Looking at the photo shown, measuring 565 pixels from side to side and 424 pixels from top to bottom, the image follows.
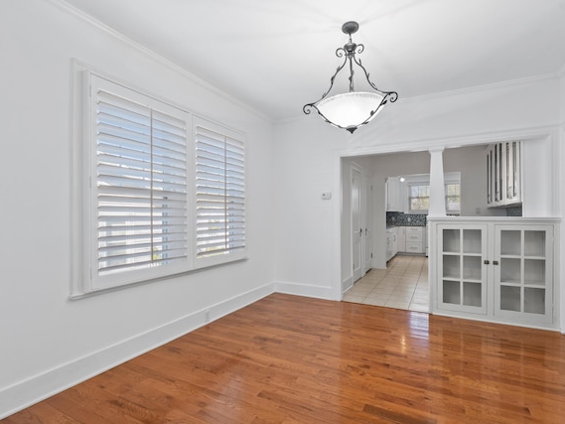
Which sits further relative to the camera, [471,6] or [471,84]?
[471,84]

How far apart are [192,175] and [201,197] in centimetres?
27

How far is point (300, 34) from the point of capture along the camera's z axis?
2479 mm

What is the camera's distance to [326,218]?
172 inches

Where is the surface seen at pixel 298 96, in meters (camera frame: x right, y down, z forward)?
(0.20, -1.44, 3.78)

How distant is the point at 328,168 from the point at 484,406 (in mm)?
3144

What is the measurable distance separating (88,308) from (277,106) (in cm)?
316

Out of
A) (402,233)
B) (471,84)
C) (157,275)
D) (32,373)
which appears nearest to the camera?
(32,373)

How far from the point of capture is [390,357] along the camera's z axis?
2.55 m

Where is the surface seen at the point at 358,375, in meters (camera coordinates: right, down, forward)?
(0.59, 1.25, 2.29)

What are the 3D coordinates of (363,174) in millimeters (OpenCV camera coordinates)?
(1617, -745, 5928)

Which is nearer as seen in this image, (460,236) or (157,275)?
(157,275)

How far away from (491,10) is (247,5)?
1.76 meters

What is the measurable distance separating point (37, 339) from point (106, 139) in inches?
58.3

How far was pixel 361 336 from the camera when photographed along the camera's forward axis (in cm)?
302

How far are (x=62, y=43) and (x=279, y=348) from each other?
2.96m

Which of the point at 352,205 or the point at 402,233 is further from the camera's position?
the point at 402,233

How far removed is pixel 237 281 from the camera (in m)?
3.96

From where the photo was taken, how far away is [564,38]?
2.46 m

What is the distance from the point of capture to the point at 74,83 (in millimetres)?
2252

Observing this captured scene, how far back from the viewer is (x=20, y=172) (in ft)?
6.54

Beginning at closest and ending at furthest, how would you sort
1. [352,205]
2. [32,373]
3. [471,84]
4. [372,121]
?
[32,373] → [471,84] → [372,121] → [352,205]

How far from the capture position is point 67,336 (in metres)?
2.22
